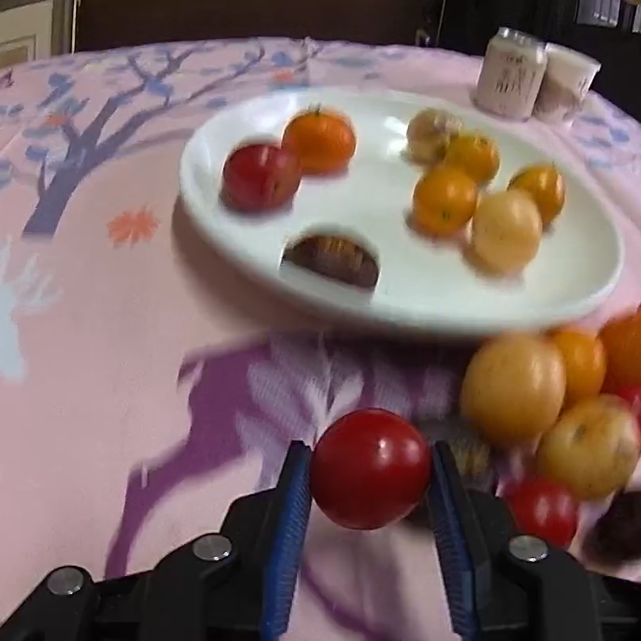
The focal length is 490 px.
After the wrist spins the camera half a turn around its viewing axis, where would the paper cup be relative to the red tomato at (371,470): right or left? -> left
Ranking the objects by how close they appear to the image's bottom edge, closest first, does the red tomato at (371,470) rank above the paper cup? -> yes
When the paper cup is dragged toward the photo's centre, which side of it leads, right or left? -> left
